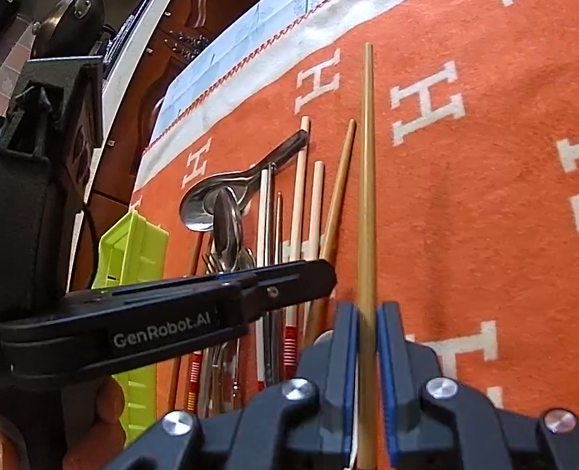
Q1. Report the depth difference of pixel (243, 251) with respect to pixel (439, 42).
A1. 6.3cm

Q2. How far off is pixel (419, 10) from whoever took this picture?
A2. 22.7cm

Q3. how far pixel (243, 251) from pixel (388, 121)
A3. 13.0cm

